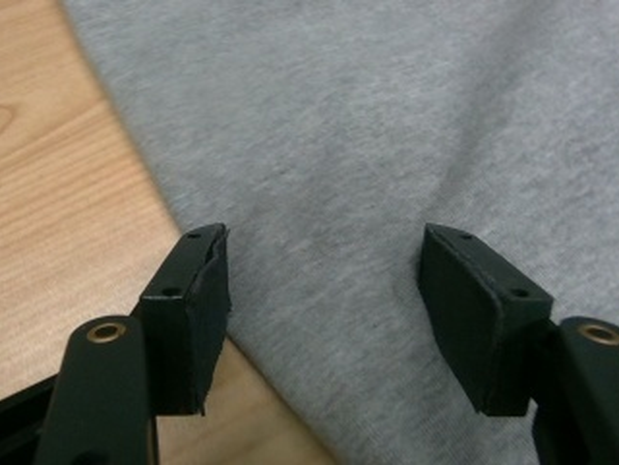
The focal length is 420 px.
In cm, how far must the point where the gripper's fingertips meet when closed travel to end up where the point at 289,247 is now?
1.8

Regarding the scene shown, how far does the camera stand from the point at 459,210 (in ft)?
0.346

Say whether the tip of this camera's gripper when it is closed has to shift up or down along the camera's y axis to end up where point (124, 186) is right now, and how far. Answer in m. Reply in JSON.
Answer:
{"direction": "up", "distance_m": 0.021}

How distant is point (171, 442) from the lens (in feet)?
0.306

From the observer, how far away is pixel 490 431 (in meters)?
0.085

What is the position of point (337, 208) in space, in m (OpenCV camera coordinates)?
(0.007, -0.006, 0.103)

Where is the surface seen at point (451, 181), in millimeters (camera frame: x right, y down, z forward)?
(37, -13, 111)

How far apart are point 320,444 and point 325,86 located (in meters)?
0.101

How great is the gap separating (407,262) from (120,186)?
0.084 metres

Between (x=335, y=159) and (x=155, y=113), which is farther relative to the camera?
(x=155, y=113)

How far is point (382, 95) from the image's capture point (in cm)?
13.1

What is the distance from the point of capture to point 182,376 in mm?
69

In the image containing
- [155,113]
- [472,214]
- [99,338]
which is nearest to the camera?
[99,338]

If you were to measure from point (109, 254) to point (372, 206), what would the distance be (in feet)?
0.235

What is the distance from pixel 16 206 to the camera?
116 millimetres

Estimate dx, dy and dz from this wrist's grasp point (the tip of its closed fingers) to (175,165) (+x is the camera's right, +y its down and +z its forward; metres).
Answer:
(-0.043, -0.028, 0.011)

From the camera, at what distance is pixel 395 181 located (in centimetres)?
11.0

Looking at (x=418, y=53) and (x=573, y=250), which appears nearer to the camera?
(x=573, y=250)

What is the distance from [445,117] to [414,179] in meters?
0.029

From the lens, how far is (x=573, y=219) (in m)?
0.106

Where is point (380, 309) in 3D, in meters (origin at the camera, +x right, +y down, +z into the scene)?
(0.015, 0.017, 0.094)

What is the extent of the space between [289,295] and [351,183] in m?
0.034

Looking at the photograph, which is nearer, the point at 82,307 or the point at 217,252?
the point at 217,252

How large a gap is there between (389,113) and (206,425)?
0.098 metres

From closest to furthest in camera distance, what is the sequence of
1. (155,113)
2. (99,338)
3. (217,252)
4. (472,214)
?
(99,338) < (217,252) < (472,214) < (155,113)

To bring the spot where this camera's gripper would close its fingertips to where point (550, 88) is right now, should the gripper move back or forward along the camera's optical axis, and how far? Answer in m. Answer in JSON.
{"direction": "forward", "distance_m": 0.029}

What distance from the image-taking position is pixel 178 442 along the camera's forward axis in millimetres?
93
